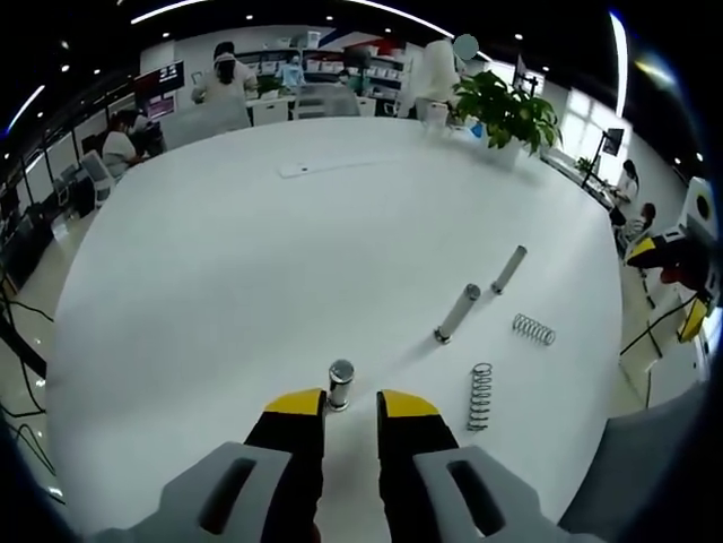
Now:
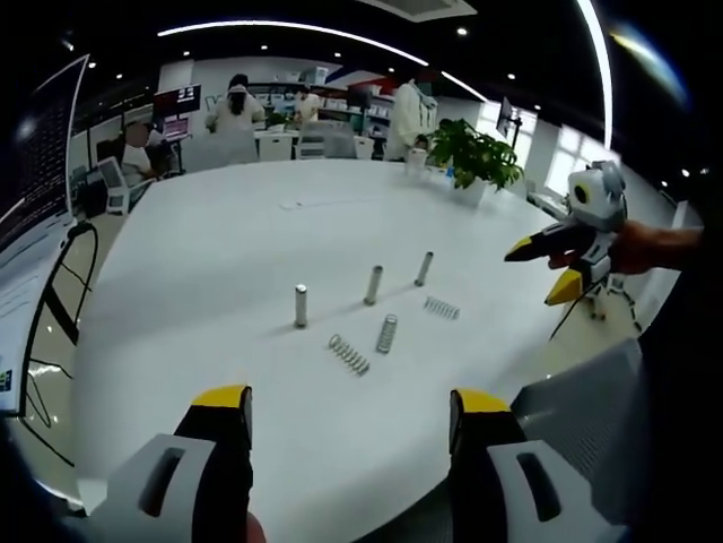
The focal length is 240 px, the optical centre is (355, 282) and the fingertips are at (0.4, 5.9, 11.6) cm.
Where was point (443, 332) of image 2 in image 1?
[542, 371]
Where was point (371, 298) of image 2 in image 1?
[447, 331]
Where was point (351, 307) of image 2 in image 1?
[419, 349]
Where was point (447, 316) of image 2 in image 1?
[540, 341]
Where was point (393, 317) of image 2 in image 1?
[486, 366]
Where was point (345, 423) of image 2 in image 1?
out of view
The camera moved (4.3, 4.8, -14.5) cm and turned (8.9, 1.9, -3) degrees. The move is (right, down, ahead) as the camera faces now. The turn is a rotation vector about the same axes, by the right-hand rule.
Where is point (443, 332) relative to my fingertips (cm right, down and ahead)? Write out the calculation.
In image 1: (542, 371)
Lens distortion: too large to triangulate
Estimated depth ≈ 30.0 cm
Right of the camera ≈ 11.7 cm
Down from the camera ≈ 6.7 cm
From the fingertips = (right, down, depth) - fingertips = (11.7, 6.7, 30.0) - (0.4, 5.9, 11.6) = (11.3, 0.8, 18.4) cm
Is that point where the fingertips would close? no
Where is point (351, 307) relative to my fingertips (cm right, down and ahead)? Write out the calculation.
In image 1: (419, 349)
Lens distortion: small
Without the rotation = (419, 349) rotated by (-8.9, -1.9, 3) degrees = (409, 394)
Disparity in y = 394 - 307 = 87 px
Pixels from centre = 394 - 282 = 112 px
Depth = (focal length × move down - pixels from centre × move ahead) / disparity = (240 × 4.8 - 112 × (-14.5)) / 87 = (1152 - (-1624)) / 87 = 2776 / 87 = 31.9 cm
Right of the camera = (x - centre x) × depth / focal length = (351 - 355) × 31.9 / 240 = -0.5 cm
Down from the camera = (y - centre y) × depth / focal length = (307 - 282) × 31.9 / 240 = 3.3 cm
From the fingertips = (right, down, depth) - fingertips = (-0.5, 3.3, 31.9) - (0.4, 5.9, 11.6) = (-0.9, -2.6, 20.3) cm
Is that point where the fingertips would close? no
